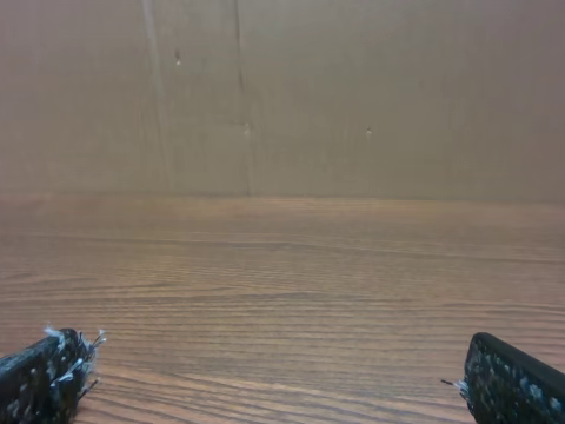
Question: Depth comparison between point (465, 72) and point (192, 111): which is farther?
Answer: point (192, 111)

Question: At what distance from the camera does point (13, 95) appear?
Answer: 648 mm

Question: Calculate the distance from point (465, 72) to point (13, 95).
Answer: 725 mm

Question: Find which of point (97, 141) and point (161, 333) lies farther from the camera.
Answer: point (97, 141)

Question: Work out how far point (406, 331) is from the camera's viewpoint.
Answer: 352 mm

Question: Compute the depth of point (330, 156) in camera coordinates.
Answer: 605 mm

